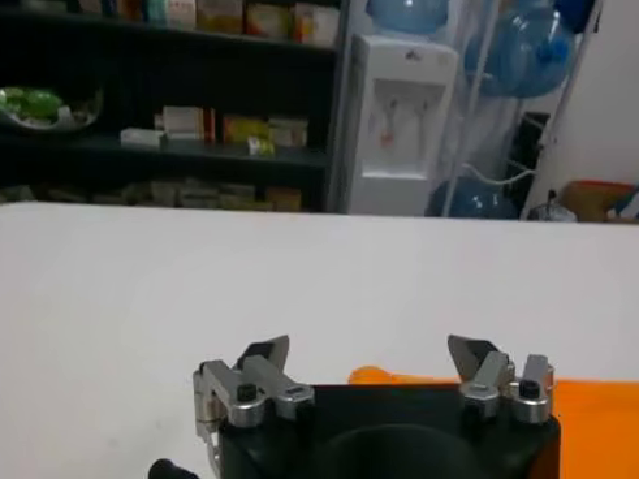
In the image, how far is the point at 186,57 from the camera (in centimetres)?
158.7

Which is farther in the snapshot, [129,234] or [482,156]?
[482,156]

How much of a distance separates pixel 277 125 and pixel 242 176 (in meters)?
0.294

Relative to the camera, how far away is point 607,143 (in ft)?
6.222

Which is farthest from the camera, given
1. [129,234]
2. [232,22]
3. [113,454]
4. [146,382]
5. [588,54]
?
[588,54]

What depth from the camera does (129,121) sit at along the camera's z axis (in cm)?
168.0

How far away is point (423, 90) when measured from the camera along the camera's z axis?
135.4 cm

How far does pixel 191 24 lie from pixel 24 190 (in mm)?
874

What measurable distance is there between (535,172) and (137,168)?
155.7 cm

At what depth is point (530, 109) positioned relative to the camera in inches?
69.00

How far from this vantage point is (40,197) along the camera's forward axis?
66.45 inches

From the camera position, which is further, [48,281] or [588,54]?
[588,54]

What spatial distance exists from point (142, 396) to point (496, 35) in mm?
1502

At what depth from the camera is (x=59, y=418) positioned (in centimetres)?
23.8

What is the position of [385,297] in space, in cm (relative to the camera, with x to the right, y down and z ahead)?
(5.5, 4.8, 35.0)

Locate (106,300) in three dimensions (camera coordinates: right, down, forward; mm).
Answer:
(-154, 44, 321)

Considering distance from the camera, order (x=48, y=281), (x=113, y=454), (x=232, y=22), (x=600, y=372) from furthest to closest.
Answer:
(x=232, y=22)
(x=48, y=281)
(x=600, y=372)
(x=113, y=454)

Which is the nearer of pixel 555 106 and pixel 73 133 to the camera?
pixel 73 133

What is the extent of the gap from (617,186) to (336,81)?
4.917 feet

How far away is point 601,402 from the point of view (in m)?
0.267

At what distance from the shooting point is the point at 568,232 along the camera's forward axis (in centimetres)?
47.8

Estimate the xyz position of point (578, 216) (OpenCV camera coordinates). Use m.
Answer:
(1.204, -0.106, 1.891)

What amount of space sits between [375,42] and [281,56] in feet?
1.472
